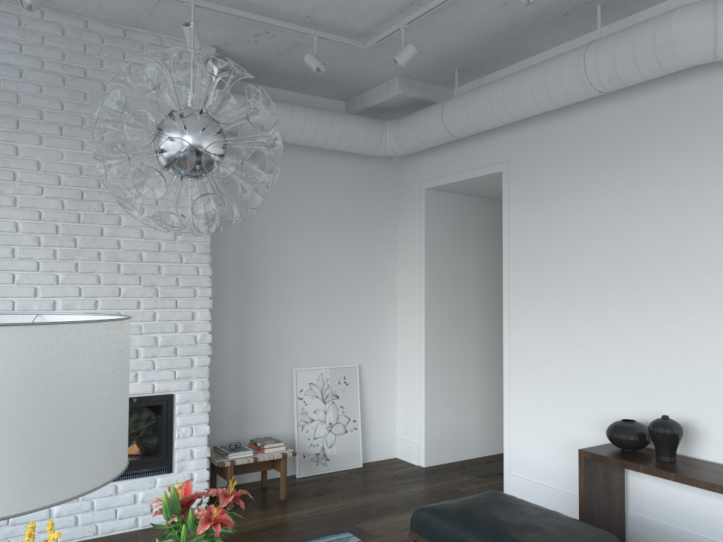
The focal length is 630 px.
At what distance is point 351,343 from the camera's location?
556 centimetres

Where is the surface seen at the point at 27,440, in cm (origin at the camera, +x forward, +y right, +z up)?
(67, -36, -18)

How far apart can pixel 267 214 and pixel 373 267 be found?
3.67ft

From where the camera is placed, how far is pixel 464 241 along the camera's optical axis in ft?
18.9

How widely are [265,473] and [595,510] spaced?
8.04 feet

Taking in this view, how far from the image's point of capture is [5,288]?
11.8ft

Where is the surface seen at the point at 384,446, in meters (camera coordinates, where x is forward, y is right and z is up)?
(5.70, 0.21, -1.60)

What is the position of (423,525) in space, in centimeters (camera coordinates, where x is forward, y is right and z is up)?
(305, 30, -124)

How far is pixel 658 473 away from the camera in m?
3.18

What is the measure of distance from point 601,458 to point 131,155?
2.96 metres

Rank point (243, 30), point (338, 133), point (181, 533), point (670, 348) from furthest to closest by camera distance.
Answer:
point (338, 133) → point (243, 30) → point (670, 348) → point (181, 533)

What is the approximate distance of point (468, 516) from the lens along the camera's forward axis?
9.57ft

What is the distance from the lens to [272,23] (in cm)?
380

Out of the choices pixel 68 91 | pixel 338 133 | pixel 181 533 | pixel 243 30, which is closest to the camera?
pixel 181 533

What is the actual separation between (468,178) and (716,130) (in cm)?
198

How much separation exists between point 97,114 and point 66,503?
289 centimetres

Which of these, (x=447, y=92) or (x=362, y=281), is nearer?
(x=447, y=92)

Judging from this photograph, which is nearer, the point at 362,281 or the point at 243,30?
the point at 243,30

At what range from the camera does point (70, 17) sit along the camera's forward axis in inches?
151

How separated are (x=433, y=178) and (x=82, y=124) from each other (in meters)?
2.83

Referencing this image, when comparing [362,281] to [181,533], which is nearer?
[181,533]

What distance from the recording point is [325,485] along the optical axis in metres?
4.91

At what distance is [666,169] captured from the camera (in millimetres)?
3632
